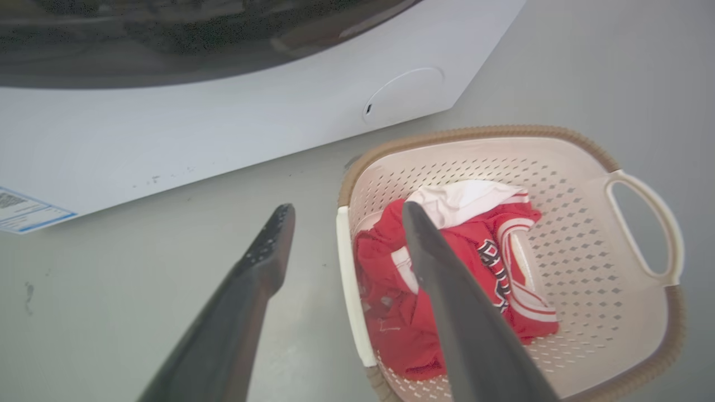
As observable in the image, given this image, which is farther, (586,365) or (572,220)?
(572,220)

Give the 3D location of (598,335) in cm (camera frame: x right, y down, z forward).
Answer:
(25.6, 15.4, 27.6)

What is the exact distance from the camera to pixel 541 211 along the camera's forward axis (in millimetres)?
370

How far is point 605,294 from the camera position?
297 mm

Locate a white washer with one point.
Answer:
(223, 123)

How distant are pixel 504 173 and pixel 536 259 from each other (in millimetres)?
134

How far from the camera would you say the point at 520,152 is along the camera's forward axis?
0.323 m

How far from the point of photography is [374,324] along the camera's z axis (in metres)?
0.298

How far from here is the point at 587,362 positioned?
0.249 meters

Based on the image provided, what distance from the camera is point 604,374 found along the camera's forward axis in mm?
227

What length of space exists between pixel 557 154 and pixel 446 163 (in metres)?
0.134

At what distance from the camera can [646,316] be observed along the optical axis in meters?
0.253

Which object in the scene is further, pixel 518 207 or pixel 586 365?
pixel 518 207

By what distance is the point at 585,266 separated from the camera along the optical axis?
12.70 inches

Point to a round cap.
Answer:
(404,94)

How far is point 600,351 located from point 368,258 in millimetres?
250

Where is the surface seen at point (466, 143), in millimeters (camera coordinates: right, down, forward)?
(120, -53, 299)

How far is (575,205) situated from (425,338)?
0.247 m
